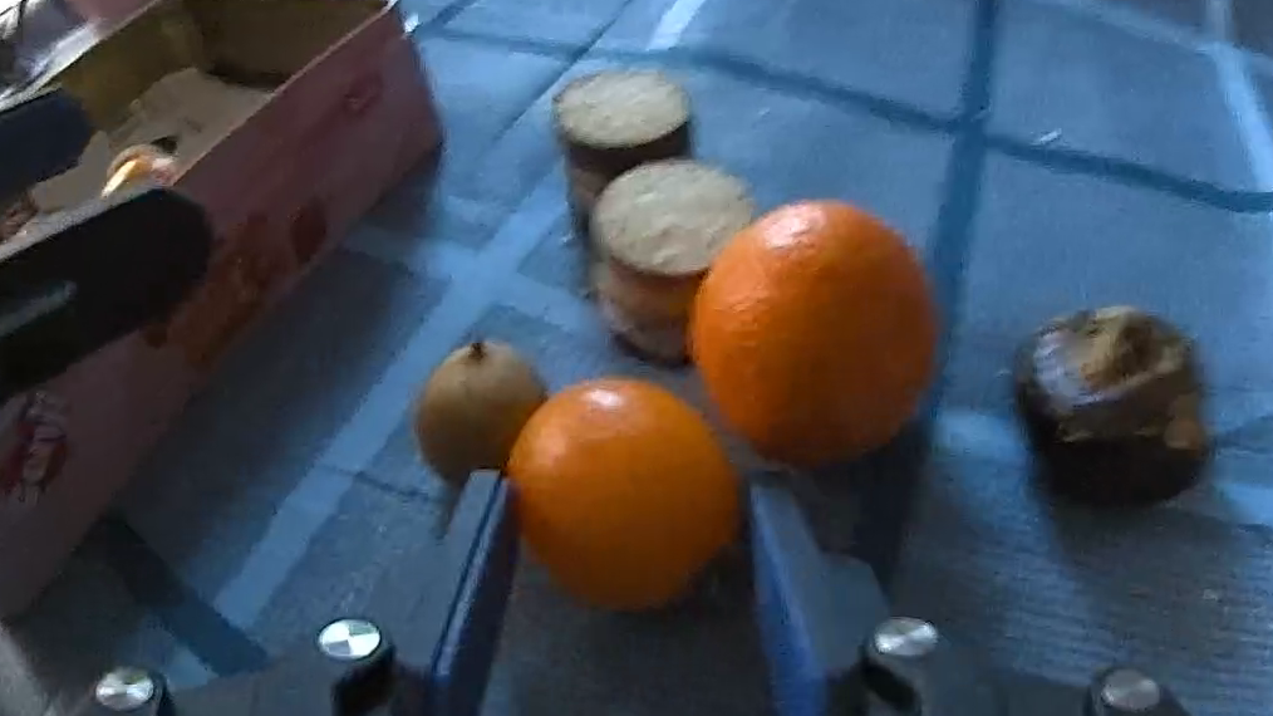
how far away is the smooth round orange at (624, 484) from the cloth at (1105, 75)
Answer in centimetres. Just the number. 22.4
2 cm of clearance, enough for the smooth round orange at (624, 484)? Nope
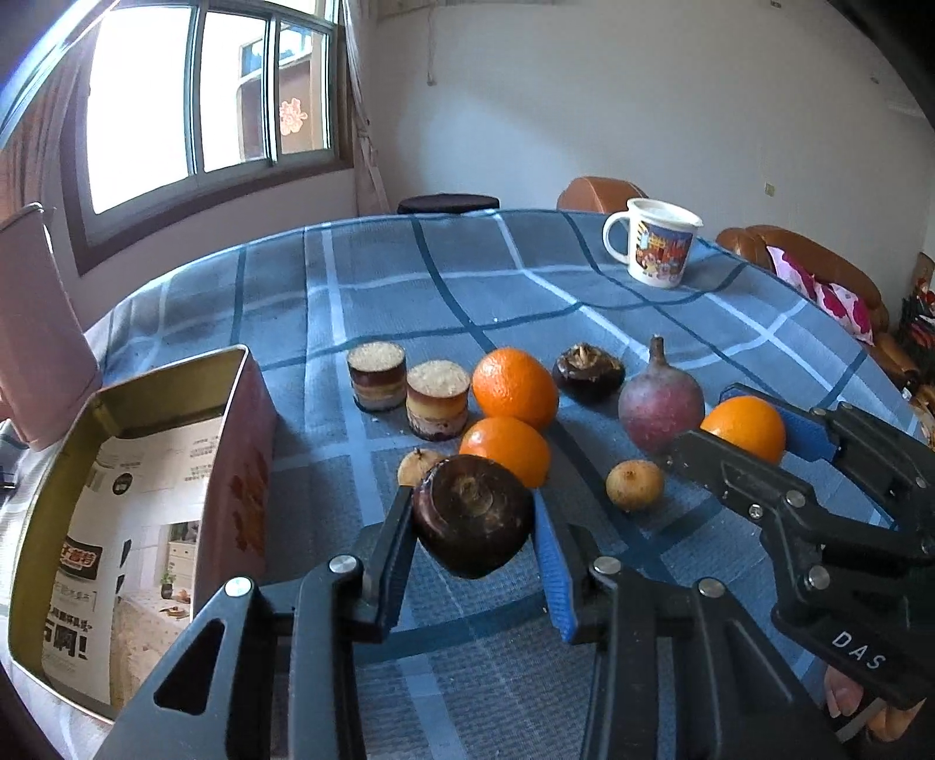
how far away is the dark brown fruit at (472, 510) from the smaller orange fruit at (508, 442)
Answer in centimetres. Just the number. 5.1
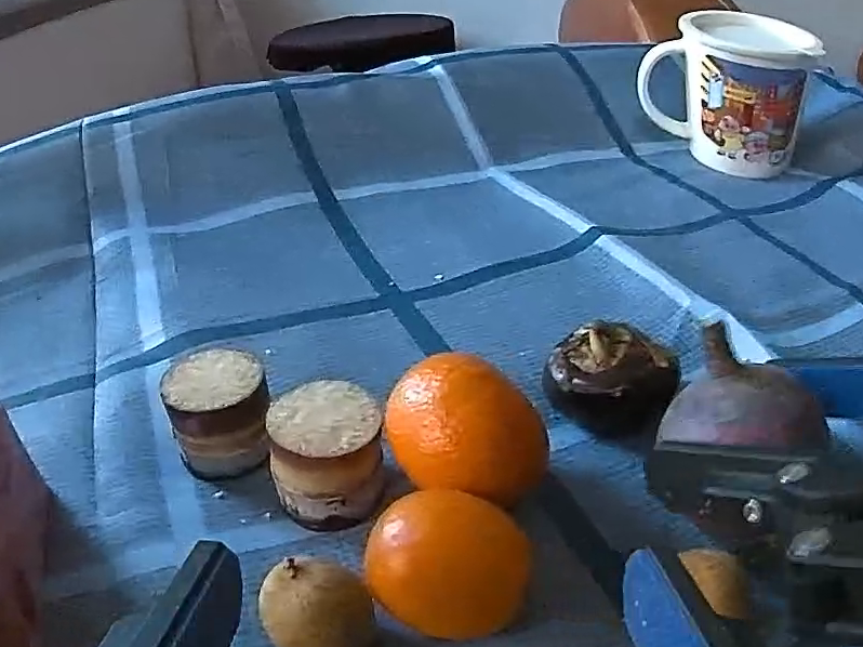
how far away is the smaller orange fruit at (449, 560) from the small brown round fruit at (316, 610)
Answer in centimetres. Just the number. 3.2
